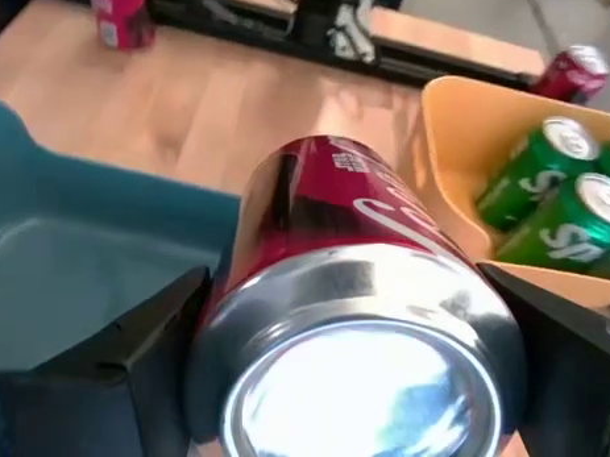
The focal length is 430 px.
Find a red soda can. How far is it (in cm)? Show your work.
Location: (572, 79)
Edges: (553, 59), (589, 95)
Span in pixels = sqrt((589 - 553)^2 + (95 - 59)^2) = 51 px
Real span: about 6.1 cm
Depth = focal length * real span / span in pixels = 430 * 6.1 / 51 = 51.4 cm
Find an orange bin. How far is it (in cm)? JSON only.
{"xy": [482, 115], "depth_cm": 44.4}
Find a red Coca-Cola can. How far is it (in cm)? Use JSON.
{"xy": [356, 360], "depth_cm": 7.3}
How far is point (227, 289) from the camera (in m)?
0.08
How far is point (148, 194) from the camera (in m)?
0.34
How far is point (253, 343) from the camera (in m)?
0.07
